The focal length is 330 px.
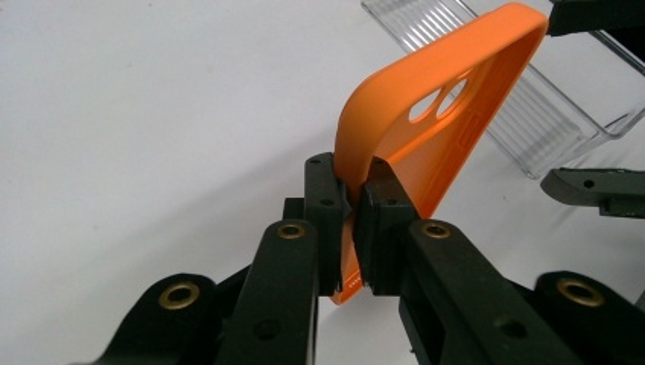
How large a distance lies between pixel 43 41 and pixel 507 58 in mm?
341

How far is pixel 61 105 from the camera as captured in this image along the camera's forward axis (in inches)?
9.79

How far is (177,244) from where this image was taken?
0.726 ft

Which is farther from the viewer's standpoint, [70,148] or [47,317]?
[70,148]

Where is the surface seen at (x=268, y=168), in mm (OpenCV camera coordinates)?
(-42, -11, 256)

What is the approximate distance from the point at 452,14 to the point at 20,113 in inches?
16.33

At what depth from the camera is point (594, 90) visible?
1.173ft

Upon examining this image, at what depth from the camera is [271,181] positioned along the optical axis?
252mm

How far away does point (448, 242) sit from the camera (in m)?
0.07

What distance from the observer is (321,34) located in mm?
326

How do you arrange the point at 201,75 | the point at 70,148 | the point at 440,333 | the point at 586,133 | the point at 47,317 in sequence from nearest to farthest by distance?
1. the point at 440,333
2. the point at 47,317
3. the point at 70,148
4. the point at 201,75
5. the point at 586,133

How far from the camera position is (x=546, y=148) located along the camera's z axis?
31.1 cm

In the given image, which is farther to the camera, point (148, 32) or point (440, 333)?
point (148, 32)

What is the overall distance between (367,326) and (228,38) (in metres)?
0.27

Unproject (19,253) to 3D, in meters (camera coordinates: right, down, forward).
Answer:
(-0.188, 0.044, 0.203)

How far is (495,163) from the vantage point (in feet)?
0.97

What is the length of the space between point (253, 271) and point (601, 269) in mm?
324

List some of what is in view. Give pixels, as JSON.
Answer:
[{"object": "case", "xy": [440, 114]}]
